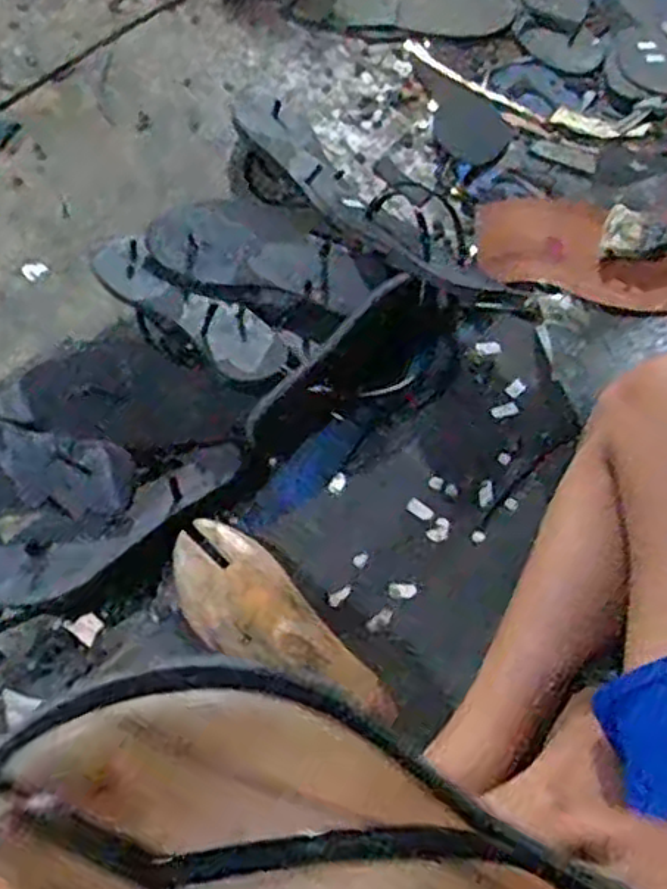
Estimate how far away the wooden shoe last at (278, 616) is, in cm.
67.9
